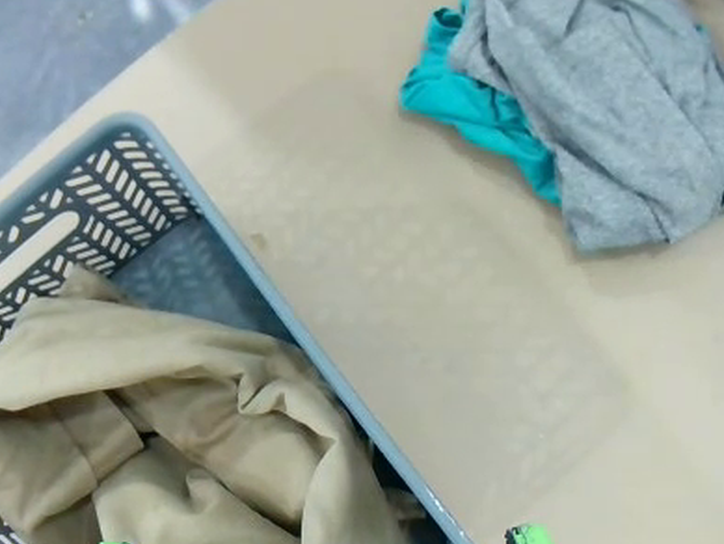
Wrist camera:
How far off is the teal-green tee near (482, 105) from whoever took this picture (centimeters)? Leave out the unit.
41.5
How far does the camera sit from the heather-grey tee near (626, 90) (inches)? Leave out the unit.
14.8
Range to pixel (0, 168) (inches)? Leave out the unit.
58.5
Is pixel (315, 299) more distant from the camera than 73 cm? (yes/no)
no
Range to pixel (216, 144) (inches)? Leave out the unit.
18.5
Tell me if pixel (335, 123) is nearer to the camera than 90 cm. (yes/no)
yes
